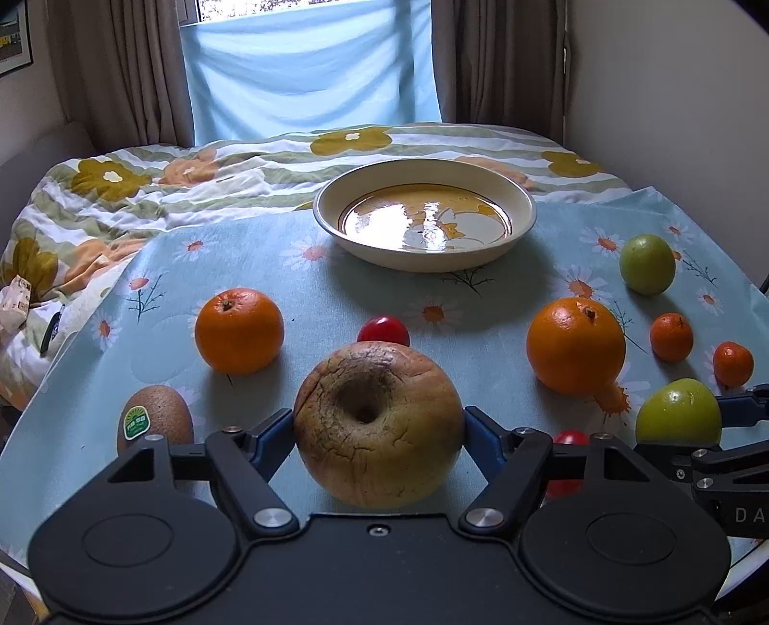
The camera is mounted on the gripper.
Q: Suppose the frame were flipped horizontally; would the brown apple then be leftward of the kiwi?
A: yes
Q: If the kiwi were knocked straight sideways toward the farther of the photo's left and right edges, which edge would it head for, right or left?
A: right
